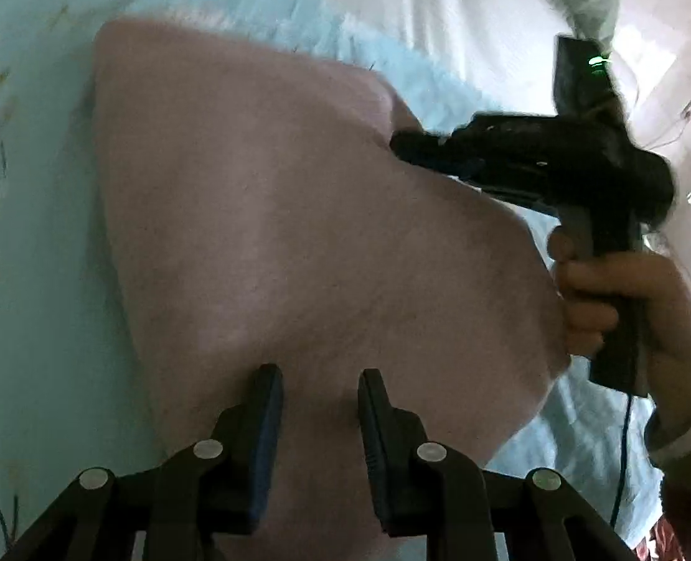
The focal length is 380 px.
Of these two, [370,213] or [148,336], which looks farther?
[370,213]

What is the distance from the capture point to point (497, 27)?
1.679ft

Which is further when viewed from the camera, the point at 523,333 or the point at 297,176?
the point at 523,333

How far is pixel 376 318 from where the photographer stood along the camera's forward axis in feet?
0.490

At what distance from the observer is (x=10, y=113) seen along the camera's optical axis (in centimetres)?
13.9

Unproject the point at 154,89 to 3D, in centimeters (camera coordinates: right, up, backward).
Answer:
(-9.4, 9.6, -15.8)

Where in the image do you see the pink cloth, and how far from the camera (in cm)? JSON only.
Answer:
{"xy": [303, 236], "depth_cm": 15.3}

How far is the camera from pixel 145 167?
135mm

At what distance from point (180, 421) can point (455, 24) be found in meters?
0.639

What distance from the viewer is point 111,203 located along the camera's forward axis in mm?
128

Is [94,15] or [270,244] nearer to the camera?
[270,244]

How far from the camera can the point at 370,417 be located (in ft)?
0.327

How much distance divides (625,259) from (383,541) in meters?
0.165

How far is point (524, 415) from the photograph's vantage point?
6.53 inches

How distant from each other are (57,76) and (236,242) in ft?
0.621

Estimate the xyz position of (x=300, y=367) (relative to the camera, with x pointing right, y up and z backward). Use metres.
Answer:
(-0.015, -0.029, -0.126)

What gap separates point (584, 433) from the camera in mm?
221

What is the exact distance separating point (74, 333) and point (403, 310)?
0.128 meters
